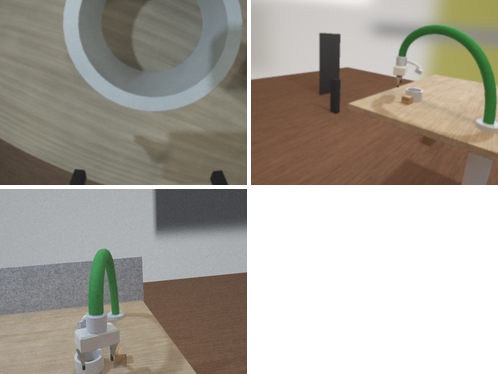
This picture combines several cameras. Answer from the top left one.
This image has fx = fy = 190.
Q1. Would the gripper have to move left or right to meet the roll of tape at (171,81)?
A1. right

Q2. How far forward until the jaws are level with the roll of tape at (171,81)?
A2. ~0.035 m

